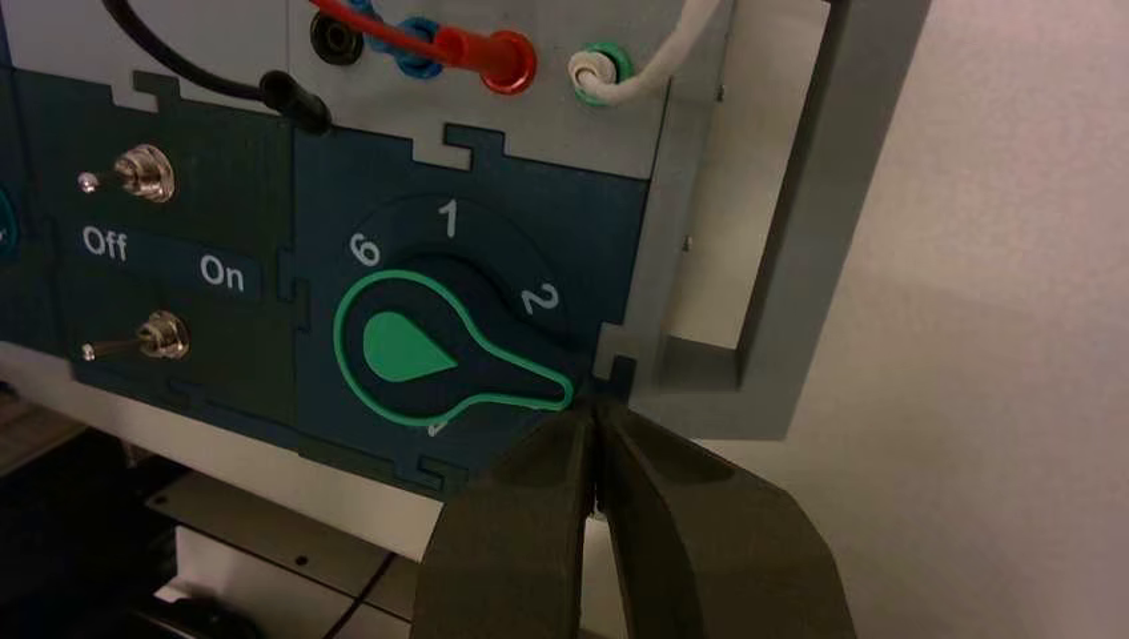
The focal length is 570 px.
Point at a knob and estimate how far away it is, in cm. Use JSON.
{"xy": [414, 352], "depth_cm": 14.2}
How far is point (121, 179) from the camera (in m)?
0.160
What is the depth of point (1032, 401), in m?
0.205
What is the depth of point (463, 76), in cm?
13.8
